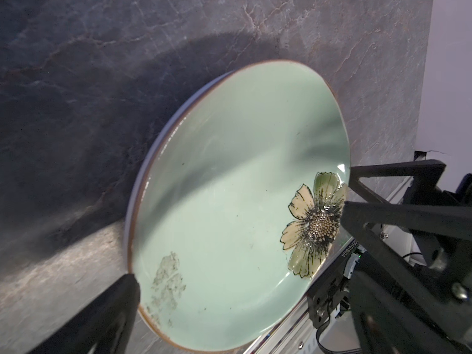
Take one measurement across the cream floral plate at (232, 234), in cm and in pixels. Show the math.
Physical size ≈ 17.7 cm
Opposite edges: (144, 320), (331, 91)
Size in the image = √((331 - 144)² + (320 - 91)²) = 296 px
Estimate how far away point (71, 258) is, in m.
0.113
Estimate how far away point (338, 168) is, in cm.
20.4
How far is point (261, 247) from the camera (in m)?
0.179
